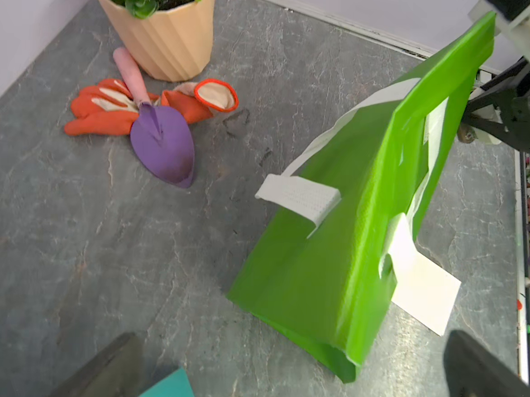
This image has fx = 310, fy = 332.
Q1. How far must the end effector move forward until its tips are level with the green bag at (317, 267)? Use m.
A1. 0.061 metres.

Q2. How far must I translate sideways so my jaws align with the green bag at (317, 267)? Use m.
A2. Right by 0.017 metres.

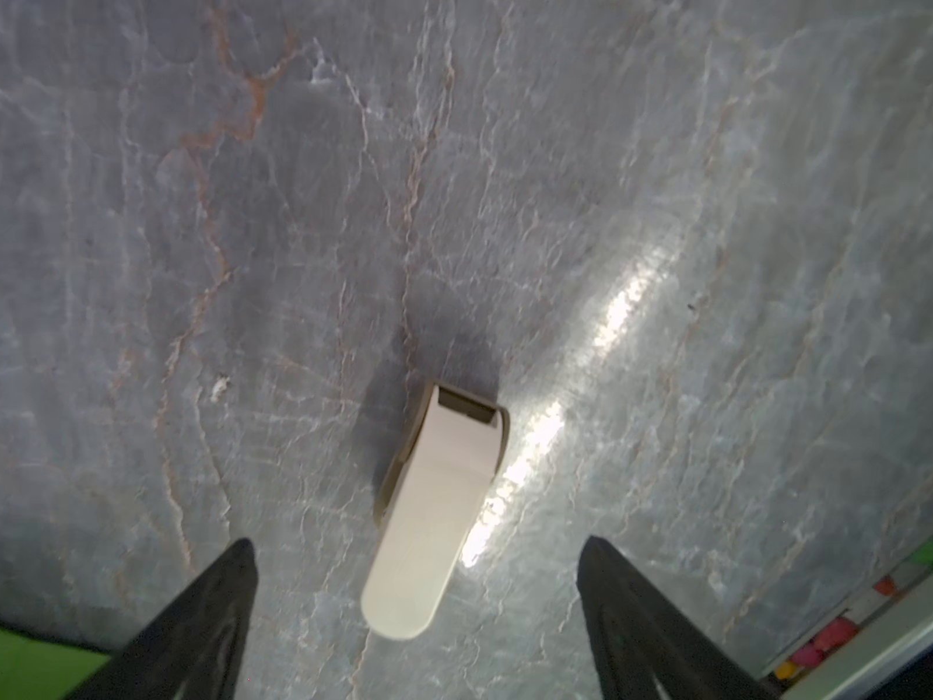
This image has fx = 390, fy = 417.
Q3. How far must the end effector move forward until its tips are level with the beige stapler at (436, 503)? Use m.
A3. 0.014 metres.

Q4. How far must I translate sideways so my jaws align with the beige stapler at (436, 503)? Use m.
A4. Right by 0.005 metres.

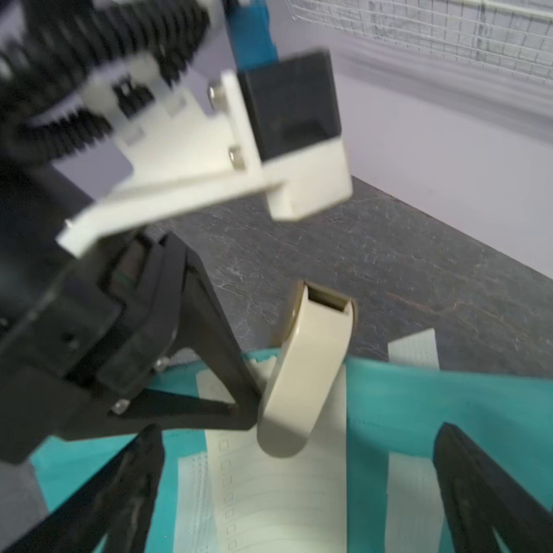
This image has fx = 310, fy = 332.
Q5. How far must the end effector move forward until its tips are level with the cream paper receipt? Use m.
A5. 0.021 metres.

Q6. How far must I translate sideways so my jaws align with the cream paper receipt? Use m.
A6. Left by 0.007 metres.

